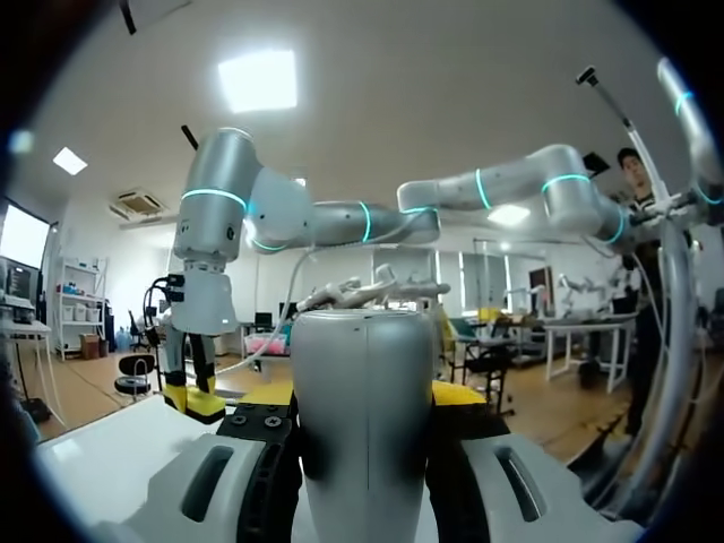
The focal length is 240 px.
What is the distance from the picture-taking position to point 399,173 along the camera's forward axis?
2734 mm

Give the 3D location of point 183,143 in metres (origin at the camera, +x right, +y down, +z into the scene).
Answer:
(-1.894, -1.413, 1.613)

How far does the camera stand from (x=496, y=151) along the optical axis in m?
2.07

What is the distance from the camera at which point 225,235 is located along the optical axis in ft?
0.84

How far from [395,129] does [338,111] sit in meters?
0.57

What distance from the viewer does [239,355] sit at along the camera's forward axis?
162.70 inches

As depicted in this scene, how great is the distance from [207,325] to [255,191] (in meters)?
0.19

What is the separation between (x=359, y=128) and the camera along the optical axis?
193.2 centimetres

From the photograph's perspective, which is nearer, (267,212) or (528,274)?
(267,212)

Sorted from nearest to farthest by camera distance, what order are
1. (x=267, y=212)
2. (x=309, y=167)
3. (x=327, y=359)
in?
(x=327, y=359)
(x=267, y=212)
(x=309, y=167)

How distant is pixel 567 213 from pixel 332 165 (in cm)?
265.1

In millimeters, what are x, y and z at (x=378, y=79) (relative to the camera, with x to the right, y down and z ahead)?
(82, -1512, 1340)

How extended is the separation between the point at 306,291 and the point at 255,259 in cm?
125.7

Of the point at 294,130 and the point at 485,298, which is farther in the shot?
the point at 485,298

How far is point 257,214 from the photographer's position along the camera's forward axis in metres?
0.31

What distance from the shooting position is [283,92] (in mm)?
1346

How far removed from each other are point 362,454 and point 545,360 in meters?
4.65

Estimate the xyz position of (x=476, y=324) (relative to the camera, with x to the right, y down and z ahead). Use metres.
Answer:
(1.980, 0.802, 3.982)

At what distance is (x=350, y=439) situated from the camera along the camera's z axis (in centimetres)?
6.7

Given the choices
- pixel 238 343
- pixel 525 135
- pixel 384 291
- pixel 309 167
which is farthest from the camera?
pixel 238 343

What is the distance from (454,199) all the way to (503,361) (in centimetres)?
198.6

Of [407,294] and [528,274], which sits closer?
[407,294]

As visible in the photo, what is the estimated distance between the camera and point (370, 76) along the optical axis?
130.8cm
